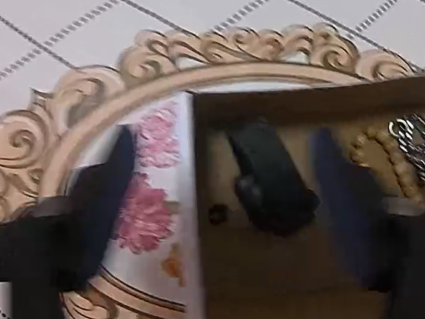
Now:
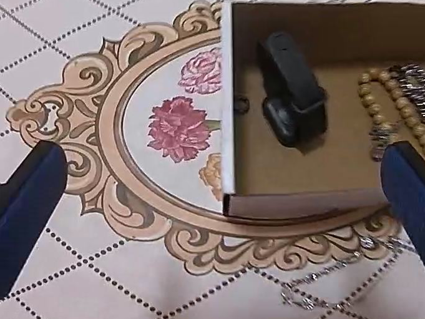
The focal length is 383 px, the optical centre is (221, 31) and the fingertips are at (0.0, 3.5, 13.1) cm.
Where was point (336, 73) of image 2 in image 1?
[324, 132]
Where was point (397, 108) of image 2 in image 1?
[395, 174]
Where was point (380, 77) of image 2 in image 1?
[378, 137]
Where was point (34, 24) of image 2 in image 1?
out of view
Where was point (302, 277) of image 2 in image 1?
out of view
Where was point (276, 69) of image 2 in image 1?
[251, 167]
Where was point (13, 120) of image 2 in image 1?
out of view
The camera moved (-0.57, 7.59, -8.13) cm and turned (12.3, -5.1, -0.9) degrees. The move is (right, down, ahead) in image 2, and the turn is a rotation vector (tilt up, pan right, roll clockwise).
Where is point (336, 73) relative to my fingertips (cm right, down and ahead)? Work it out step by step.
In image 1: (324, 132)
Lens distortion: small
Without the rotation = (324, 132) rotated by (-12.3, 5.1, 0.9) degrees = (370, 234)
Disparity in y = 234 − 73 = 161 px
Pixels from centre = 234 − 31 = 203 px
Depth = (focal length × move down − pixels from centre × move ahead) ÷ disparity = (383 × 7.59 − 203 × (-8.13)) ÷ 161 = (2906.97 − (-1650.39)) ÷ 161 = 4557.36 ÷ 161 = 28.3 cm
Right of the camera ≈ 8.7 cm
Down from the camera ≈ 3.2 cm
Offset = (right, down, depth) − fingertips = (8.7, 3.2, 28.3) − (0.0, 3.5, 13.1) = (8.7, -0.3, 15.2) cm
Between the fingers? no
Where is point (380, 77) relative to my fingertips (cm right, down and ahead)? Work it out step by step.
In image 1: (378, 137)
Lens distortion: large, but it mostly cancels out here
Without the rotation = (378, 137) rotated by (-12.3, 5.1, 0.9) degrees = (434, 243)
Disparity in y = 243 − 77 = 166 px
Pixels from centre = 243 − 31 = 212 px
Depth = (focal length × move down − pixels from centre × move ahead) ÷ disparity = (383 × 7.59 − 212 × (-8.13)) ÷ 166 = (2906.97 − (-1723.56)) ÷ 166 = 4630.53 ÷ 166 = 27.9 cm
Right of the camera ≈ 12.3 cm
Down from the camera ≈ 3.6 cm
Offset = (right, down, depth) − fingertips = (12.3, 3.6, 27.9) − (0.0, 3.5, 13.1) = (12.3, 0.1, 14.8) cm
Between the fingers? no
